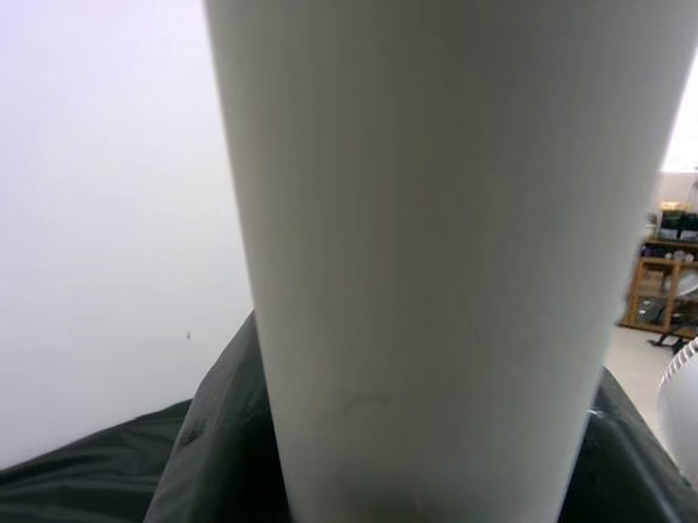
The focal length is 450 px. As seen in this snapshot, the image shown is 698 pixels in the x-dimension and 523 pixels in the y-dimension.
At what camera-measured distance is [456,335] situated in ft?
0.171

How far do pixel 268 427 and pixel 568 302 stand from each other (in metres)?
0.045

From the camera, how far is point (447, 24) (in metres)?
0.042

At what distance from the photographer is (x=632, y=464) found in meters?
0.061

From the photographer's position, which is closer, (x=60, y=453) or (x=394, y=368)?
(x=394, y=368)

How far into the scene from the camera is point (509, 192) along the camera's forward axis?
0.046 metres

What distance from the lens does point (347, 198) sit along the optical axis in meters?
0.048

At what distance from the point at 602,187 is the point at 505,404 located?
1.14 inches

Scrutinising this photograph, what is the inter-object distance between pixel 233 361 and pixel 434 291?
0.121 feet

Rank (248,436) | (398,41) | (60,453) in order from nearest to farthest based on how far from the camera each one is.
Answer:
(398,41), (248,436), (60,453)

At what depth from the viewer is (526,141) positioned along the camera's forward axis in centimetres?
4.5

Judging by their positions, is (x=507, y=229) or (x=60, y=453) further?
(x=60, y=453)

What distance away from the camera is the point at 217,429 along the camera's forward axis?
0.062 m

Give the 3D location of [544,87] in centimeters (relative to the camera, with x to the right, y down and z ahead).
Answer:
(1.8, -1.7, 4.3)

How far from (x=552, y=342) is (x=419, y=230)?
0.076 feet

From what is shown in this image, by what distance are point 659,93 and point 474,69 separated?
0.068ft

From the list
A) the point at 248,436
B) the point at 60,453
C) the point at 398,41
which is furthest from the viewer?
the point at 60,453

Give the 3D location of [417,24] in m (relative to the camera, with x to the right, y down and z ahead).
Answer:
(0.006, -0.022, 0.042)

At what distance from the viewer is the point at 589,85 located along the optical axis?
44 millimetres

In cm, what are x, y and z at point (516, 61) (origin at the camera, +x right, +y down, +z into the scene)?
(1.5, -1.9, 4.2)

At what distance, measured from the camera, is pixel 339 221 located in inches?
1.95

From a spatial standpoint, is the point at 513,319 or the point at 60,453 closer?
the point at 513,319
